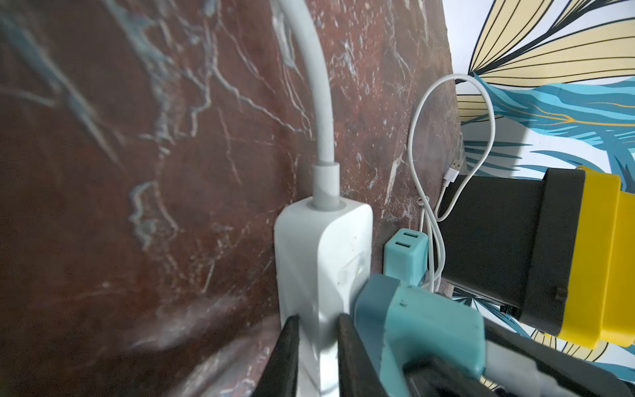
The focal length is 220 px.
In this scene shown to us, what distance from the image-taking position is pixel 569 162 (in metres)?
0.42

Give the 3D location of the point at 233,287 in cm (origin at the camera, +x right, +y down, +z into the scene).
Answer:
(-3.1, 3.1, 8.3)

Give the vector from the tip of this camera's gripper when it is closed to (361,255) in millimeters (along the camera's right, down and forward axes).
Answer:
(20, -26, 4)

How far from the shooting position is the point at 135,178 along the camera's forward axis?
5.6 cm

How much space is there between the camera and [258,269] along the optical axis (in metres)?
0.09

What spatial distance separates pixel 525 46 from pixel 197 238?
372 millimetres

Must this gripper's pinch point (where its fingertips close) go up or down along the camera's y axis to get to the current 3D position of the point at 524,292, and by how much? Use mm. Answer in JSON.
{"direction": "down", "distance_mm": 46}

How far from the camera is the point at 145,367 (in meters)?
0.06

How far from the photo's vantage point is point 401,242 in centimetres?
18.6

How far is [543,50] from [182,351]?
403mm

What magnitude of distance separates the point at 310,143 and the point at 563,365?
0.13 meters

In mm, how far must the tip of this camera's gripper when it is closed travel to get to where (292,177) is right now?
60

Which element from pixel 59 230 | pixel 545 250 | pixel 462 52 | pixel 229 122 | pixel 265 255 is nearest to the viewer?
pixel 59 230

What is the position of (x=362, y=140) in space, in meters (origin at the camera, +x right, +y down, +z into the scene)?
(0.028, -0.032, 0.135)

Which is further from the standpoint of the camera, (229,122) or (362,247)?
(362,247)

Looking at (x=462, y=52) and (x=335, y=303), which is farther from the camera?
(x=462, y=52)

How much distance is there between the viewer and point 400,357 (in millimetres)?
86

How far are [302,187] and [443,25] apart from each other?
224mm

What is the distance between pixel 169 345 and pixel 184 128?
0.202 ft

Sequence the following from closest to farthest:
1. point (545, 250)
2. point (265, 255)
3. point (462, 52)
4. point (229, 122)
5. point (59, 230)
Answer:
point (59, 230) → point (229, 122) → point (265, 255) → point (545, 250) → point (462, 52)

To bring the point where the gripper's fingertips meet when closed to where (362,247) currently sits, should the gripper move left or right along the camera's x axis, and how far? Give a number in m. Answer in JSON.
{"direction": "right", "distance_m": 0.021}

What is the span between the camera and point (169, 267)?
2.55 inches

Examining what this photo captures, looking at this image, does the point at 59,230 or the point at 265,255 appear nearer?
the point at 59,230

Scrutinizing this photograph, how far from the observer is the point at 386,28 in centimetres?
13.4

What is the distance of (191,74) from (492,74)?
38.1 cm

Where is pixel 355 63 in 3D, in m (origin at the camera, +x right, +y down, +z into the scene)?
(0.020, -0.066, 0.116)

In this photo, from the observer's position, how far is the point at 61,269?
49mm
